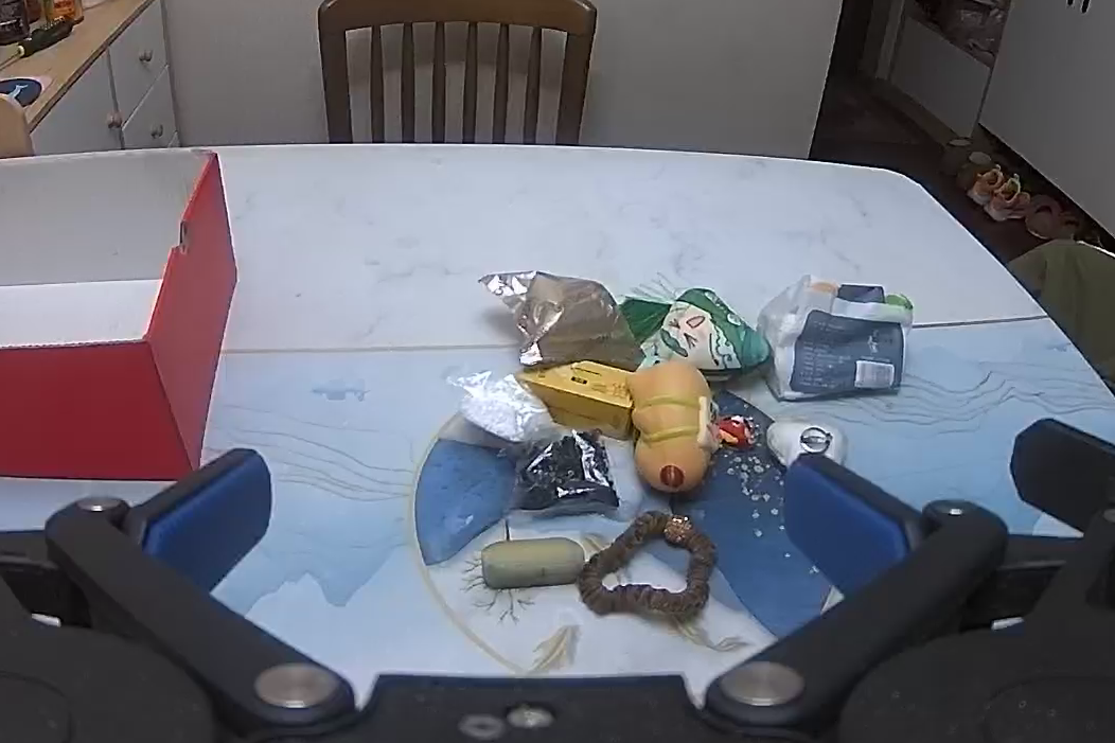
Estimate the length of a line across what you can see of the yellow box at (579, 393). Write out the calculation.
True span ≈ 6.8 cm
Opposite edges: (520, 381), (631, 405)
Span in pixels = √((631 − 520)² + (405 − 381)²) = 114 px
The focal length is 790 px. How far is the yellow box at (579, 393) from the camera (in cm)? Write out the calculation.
Depth = focal length × true span / span in pixels = 790 × 6.8 / 114 = 47.1 cm
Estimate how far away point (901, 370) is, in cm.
52.0
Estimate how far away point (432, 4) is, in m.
1.226
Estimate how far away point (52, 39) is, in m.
0.948
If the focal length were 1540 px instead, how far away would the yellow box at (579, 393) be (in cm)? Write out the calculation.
Depth = focal length × true span / span in pixels = 1540 × 6.8 / 114 = 91.9 cm
